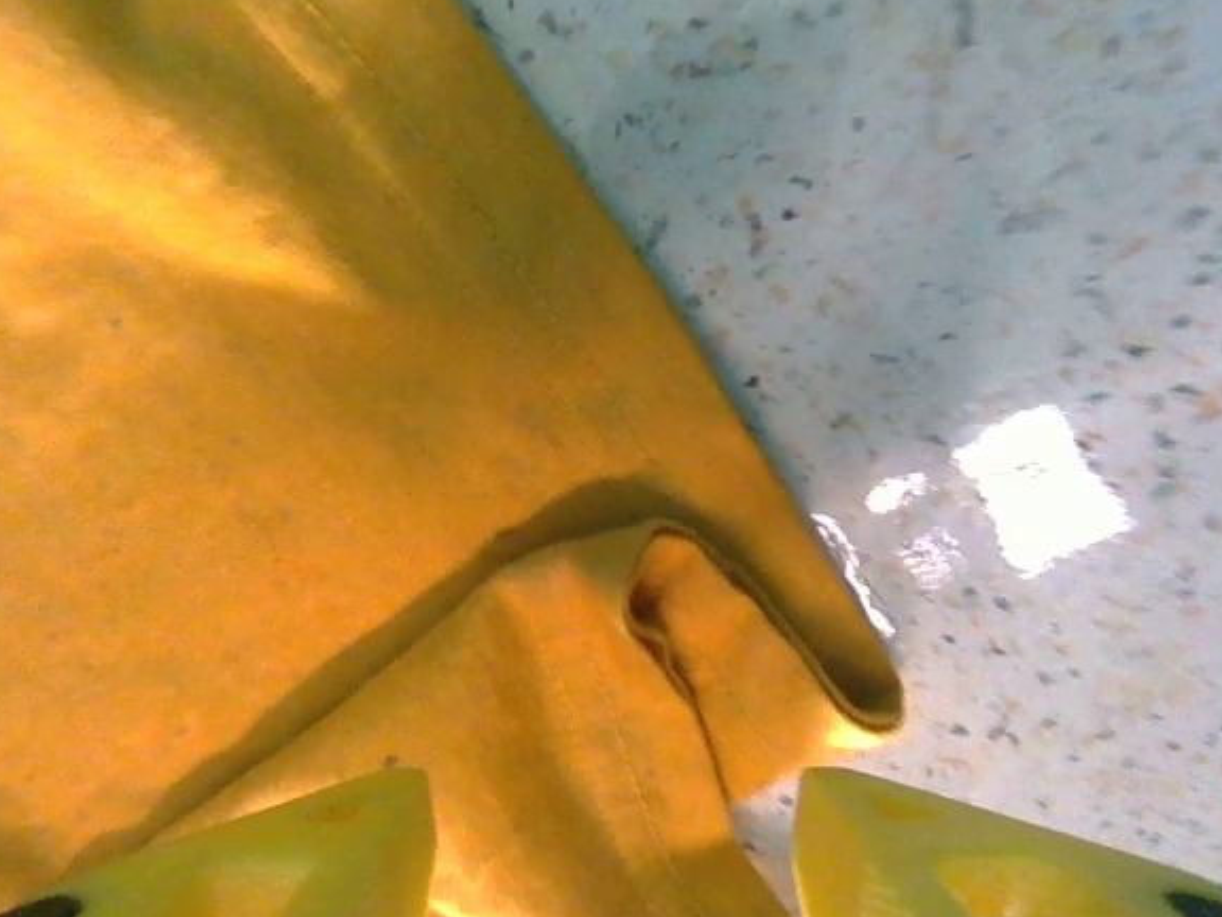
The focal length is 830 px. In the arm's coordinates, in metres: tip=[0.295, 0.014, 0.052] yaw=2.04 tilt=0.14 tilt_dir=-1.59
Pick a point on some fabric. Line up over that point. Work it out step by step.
Fabric: pixel (336, 461)
Where the gripper would land: (638, 654)
Gap right in the image ≈ -0.048 m
Gap up in the image ≈ 0.025 m
Image right, in the arm's axes = (cos(yaw), sin(yaw)) = (cos(2.04), sin(2.04)) = (-0.452, 0.892)
Image up, in the arm's axes = (-sin(yaw), cos(yaw)) = (-0.892, -0.452)
Move = gap right · image right + gap up · image up = -0.048 · (-0.452, 0.892) + 0.025 · (-0.892, -0.452) = (-0.001, -0.054) m
Target = tip + move = (0.295, 0.014) + (-0.001, -0.054) = (0.294, -0.040) m
Distance to move = √((-0.001)² + (-0.054)²) = 0.054 m
Already lined up (within 0.02 m)? 0.054 ≥ 0.02, so no
